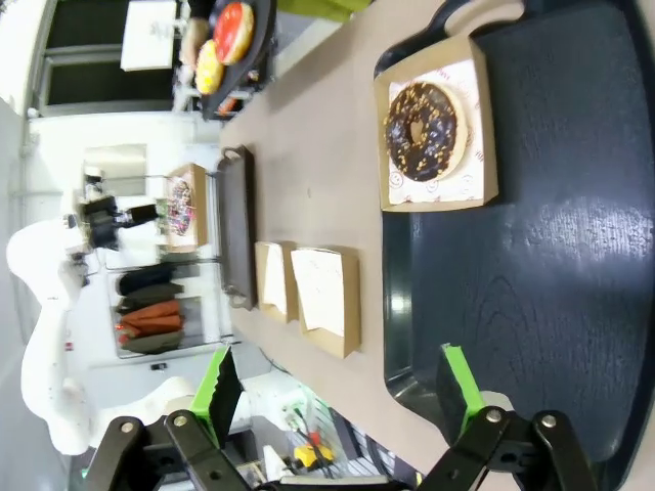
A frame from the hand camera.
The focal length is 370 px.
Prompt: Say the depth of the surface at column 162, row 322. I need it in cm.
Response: 368.6cm

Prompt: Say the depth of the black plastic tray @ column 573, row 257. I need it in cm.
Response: 23.2cm

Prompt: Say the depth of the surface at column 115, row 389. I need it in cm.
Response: 360.6cm

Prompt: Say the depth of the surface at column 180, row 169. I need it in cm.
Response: 59.1cm

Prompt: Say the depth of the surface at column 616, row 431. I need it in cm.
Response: 19.4cm

